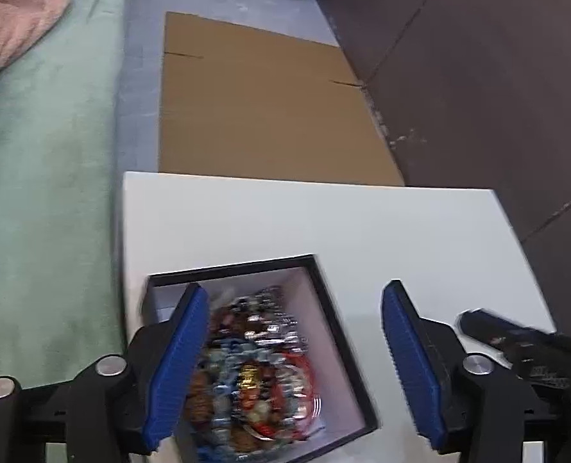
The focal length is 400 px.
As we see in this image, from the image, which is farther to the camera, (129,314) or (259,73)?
(259,73)

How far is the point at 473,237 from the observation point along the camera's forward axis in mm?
416

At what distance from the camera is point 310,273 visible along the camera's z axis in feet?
0.81

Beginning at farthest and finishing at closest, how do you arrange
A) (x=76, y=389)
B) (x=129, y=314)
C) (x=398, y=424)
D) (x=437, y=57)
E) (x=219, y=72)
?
1. (x=219, y=72)
2. (x=437, y=57)
3. (x=398, y=424)
4. (x=129, y=314)
5. (x=76, y=389)

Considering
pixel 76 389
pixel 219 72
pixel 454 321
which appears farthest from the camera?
pixel 219 72

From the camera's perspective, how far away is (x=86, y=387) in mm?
73

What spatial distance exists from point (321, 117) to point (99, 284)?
1.01 meters

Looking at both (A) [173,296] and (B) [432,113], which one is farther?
(B) [432,113]

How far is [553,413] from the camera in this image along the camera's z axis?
0.07 meters

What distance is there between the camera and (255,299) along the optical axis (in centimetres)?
24.9

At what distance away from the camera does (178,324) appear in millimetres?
99

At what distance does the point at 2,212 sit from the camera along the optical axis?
0.753 feet

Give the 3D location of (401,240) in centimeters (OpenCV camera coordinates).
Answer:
(11.1, 1.0, 36.9)

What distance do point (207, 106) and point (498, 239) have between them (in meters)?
0.80

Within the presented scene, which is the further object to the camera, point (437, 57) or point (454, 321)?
point (437, 57)

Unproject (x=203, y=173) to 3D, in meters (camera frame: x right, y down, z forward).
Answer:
(-0.189, -0.132, 0.883)

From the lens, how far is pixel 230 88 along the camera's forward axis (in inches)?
41.69

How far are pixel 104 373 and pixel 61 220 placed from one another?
21.5 centimetres

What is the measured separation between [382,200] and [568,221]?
0.57 metres

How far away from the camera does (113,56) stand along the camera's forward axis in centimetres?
36.7

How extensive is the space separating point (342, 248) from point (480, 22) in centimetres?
87.8

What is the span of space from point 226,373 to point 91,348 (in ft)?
0.29

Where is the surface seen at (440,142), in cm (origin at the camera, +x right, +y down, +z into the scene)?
(42.6, -23.9, 100.6)
